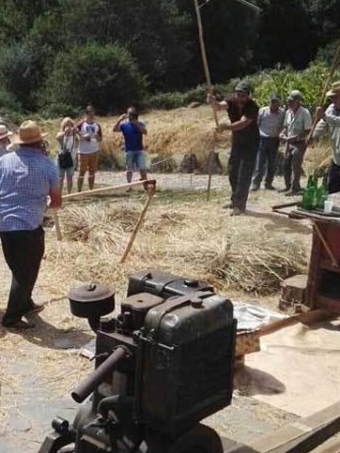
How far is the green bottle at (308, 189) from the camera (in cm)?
650.4
